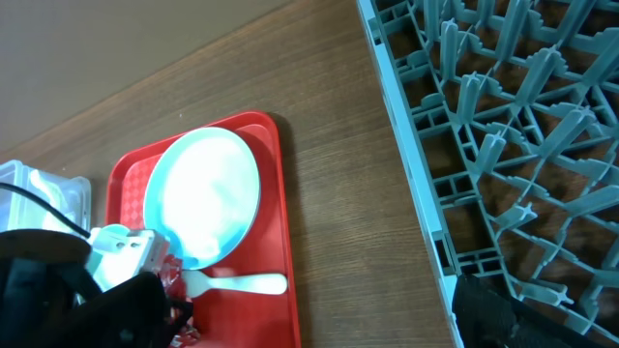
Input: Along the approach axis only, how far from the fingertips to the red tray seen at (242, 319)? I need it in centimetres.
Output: about 18.2 centimetres
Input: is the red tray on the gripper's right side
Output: no
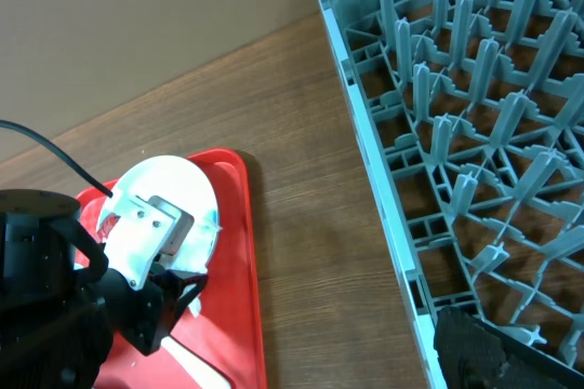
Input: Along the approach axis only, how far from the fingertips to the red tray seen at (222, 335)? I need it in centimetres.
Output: about 20.6 centimetres
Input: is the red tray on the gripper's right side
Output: no
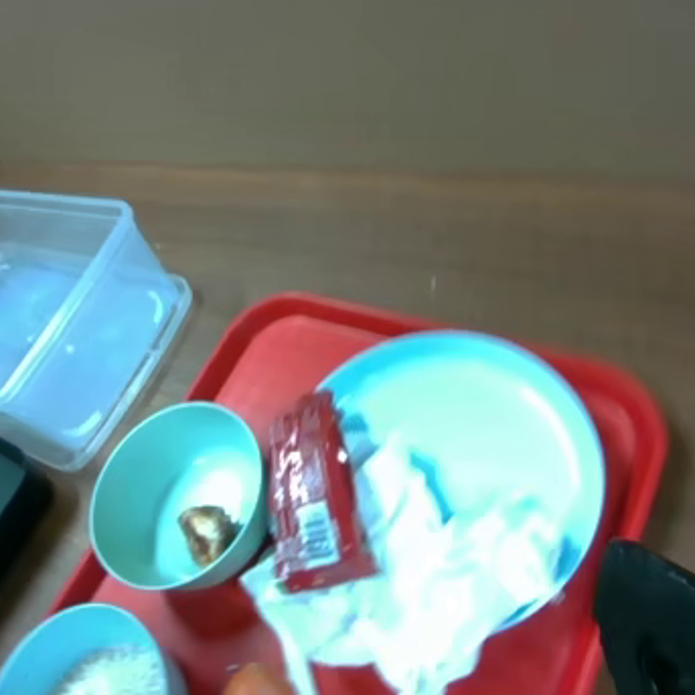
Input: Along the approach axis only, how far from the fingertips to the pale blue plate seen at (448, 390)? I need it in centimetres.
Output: about 29.2 centimetres
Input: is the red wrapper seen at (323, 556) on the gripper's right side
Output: yes
